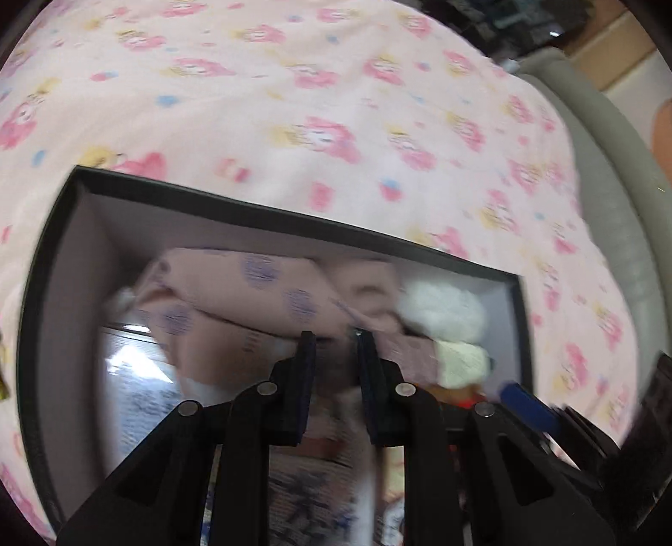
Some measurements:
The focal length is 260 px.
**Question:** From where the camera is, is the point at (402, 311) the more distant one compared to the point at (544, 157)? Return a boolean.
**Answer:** False

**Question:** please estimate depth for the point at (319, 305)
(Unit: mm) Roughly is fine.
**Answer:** About 139 millimetres

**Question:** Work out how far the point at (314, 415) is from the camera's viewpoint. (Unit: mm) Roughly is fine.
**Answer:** About 136 millimetres

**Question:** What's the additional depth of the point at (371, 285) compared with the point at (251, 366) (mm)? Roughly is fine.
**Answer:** About 22 millimetres

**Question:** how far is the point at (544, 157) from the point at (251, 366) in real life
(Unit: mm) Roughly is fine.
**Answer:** About 743 millimetres

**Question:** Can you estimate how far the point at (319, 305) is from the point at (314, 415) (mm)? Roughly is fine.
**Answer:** About 66 millimetres

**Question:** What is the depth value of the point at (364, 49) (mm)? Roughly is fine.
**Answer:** About 367 millimetres

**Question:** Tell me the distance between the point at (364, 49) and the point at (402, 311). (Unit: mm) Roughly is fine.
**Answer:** About 500 millimetres

